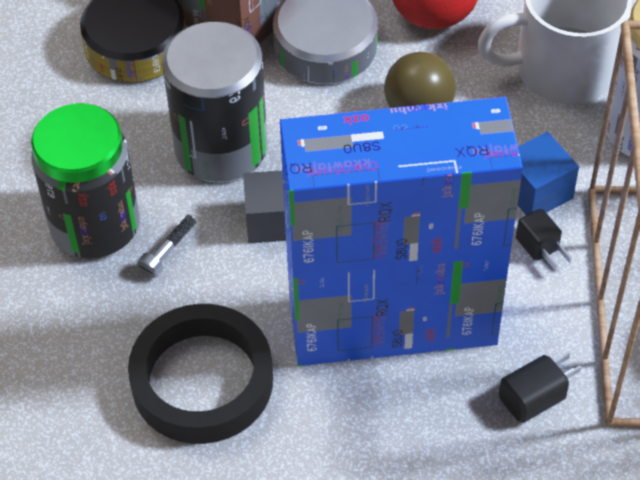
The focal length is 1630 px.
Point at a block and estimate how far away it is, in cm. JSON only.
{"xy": [264, 206], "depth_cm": 120.8}
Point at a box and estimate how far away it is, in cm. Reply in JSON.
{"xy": [399, 228], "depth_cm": 104.7}
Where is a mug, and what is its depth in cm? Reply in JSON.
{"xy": [560, 52], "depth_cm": 126.4}
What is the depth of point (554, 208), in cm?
125.0
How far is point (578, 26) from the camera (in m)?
1.349
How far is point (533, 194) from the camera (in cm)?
121.9
